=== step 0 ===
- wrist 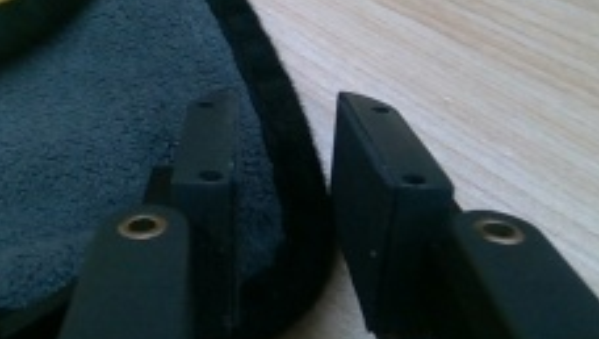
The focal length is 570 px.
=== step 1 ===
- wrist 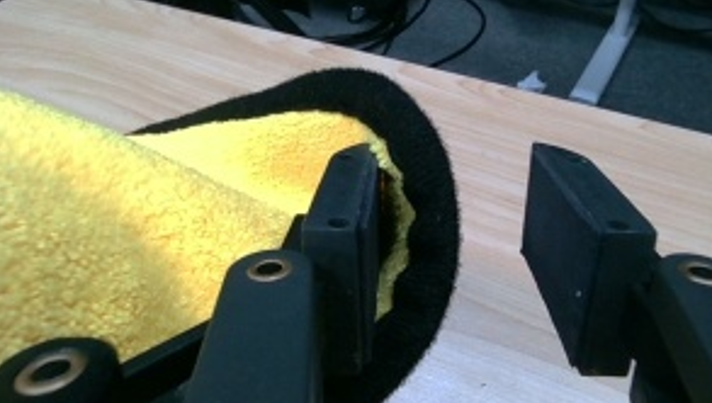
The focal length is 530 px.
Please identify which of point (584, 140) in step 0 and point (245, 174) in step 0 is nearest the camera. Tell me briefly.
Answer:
That's point (245, 174) in step 0.
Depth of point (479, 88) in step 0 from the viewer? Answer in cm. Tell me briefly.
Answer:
It's roughly 13 cm from the lens.
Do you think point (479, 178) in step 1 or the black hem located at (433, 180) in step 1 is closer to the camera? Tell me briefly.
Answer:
the black hem located at (433, 180) in step 1
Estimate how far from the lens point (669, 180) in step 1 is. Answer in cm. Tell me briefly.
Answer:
28 cm.
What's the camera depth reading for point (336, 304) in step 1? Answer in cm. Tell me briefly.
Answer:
It's about 8 cm away.
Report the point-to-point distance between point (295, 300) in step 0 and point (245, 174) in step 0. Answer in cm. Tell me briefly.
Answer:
approx 2 cm
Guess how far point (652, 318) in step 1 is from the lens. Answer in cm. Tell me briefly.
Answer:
7 cm from the camera.
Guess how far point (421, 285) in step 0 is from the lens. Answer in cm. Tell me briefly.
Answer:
About 8 cm.
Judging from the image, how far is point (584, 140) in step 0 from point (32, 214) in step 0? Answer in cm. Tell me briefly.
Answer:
11 cm or so.
